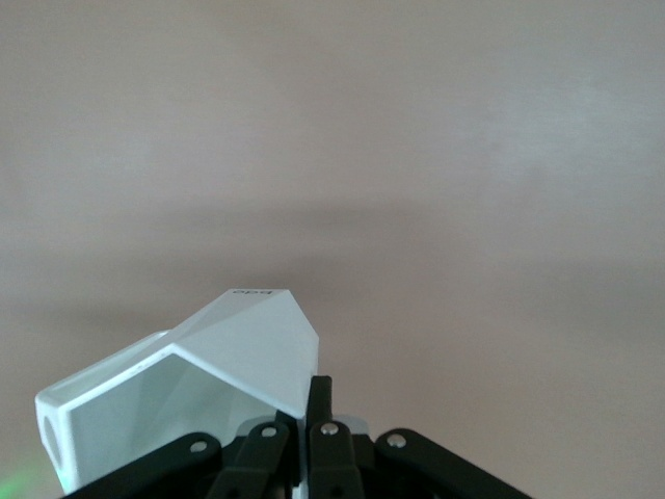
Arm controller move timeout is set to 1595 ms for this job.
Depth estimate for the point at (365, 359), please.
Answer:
About 50.9 centimeters.
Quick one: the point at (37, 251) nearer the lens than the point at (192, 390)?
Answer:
no
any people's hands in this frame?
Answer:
No, no hands are visible.
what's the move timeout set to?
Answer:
1595 ms
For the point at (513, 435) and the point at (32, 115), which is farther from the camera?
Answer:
The point at (32, 115) is further away.
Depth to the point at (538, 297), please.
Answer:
The depth is 44.2 centimeters.
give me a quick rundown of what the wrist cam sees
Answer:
A white, angular, hollow-looking piece sits at the lower left, right by the black gripper fingers with their round metal fasteners. Behind it is a plain beige-grey surface with soft shadows, and there's a faint green glow in the bottom left corner.
